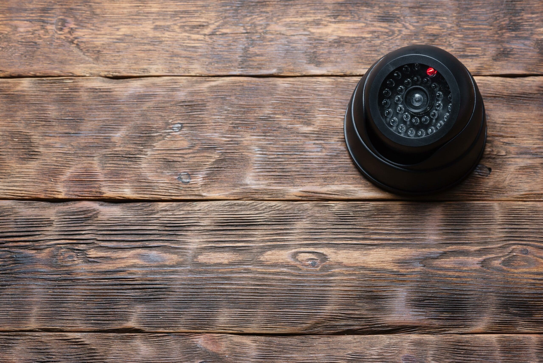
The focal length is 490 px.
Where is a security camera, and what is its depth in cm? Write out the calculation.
Location: (416, 121)
Edge pixels: (402, 193), (430, 46)
Span in pixels = √((430 − 402)² + (193 − 46)²) = 150 px
Actual span ≈ 11.8 cm
Distance = focal length × actual span ÷ span in pixels = 490 × 11.8 ÷ 150 = 38.5 cm
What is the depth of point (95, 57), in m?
0.470
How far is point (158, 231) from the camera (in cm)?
44.4
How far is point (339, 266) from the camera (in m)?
0.436
